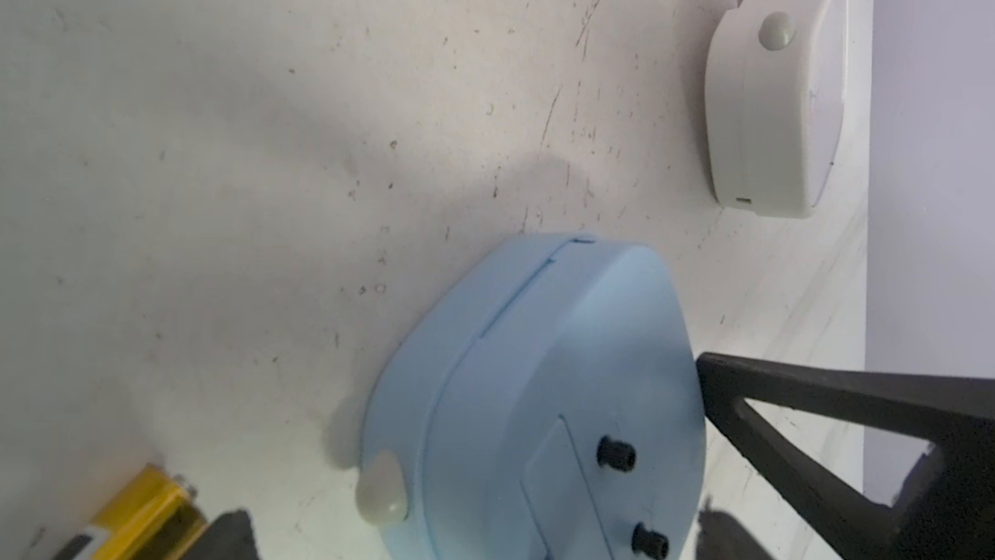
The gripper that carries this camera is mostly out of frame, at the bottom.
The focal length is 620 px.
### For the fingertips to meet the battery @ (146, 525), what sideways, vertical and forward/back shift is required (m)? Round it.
The three-part move needed to put the fingertips on the battery is 0.05 meters to the left, 0.00 meters up and 0.00 meters forward.

